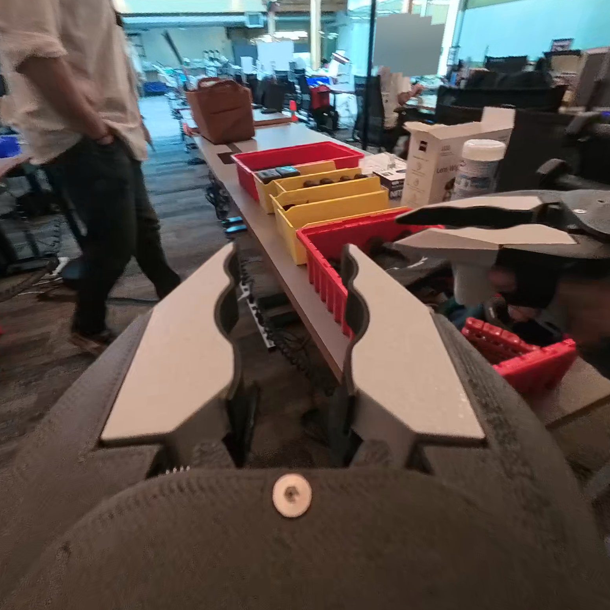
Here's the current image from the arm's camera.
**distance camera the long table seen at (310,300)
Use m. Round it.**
0.62 m

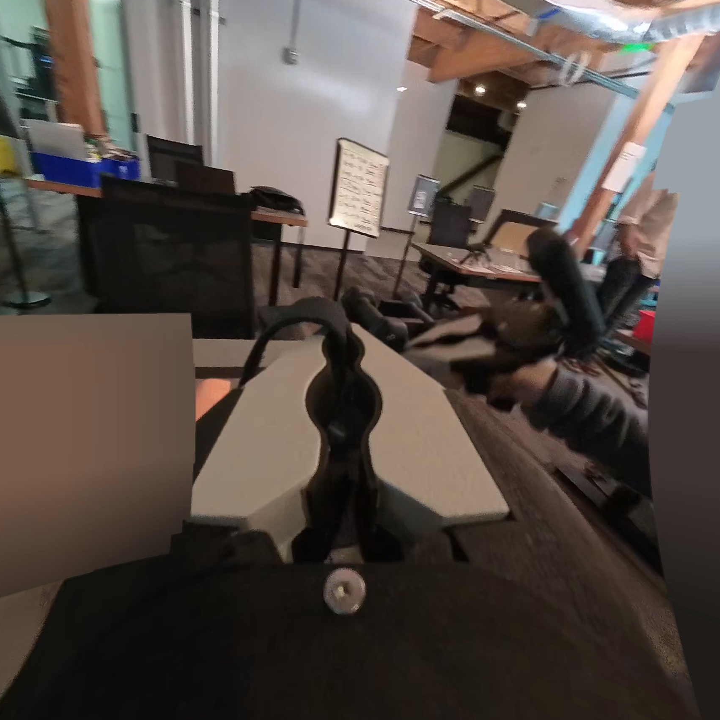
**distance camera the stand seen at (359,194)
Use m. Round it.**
1.35 m

